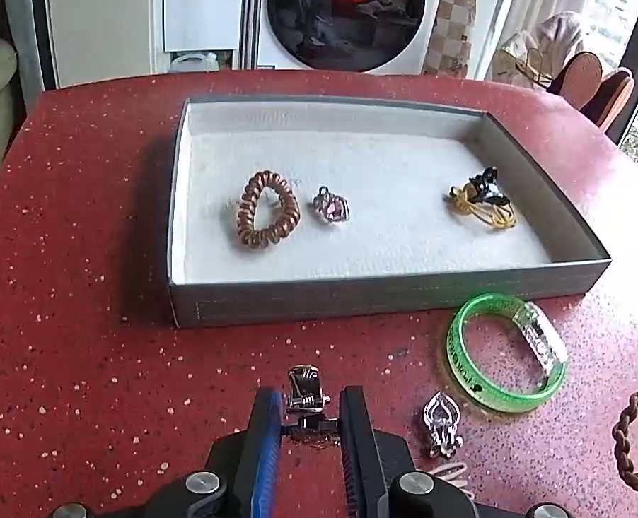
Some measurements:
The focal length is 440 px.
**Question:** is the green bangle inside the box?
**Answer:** no, it's outside it

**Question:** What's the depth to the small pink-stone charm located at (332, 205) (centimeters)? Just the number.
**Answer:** 28.5

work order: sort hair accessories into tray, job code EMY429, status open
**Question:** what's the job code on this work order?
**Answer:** EMY429

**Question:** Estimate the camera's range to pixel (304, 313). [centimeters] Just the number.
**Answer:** 22.9

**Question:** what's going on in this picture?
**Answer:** a gripper is at a small metallic clip on a speckled red table, with a shallow grey box holding a few hair ties and trinkets and more accessories lying around it.

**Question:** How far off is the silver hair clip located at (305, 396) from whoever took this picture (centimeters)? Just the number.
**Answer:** 12.5

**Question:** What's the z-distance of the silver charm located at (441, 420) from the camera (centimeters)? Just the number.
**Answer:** 19.8

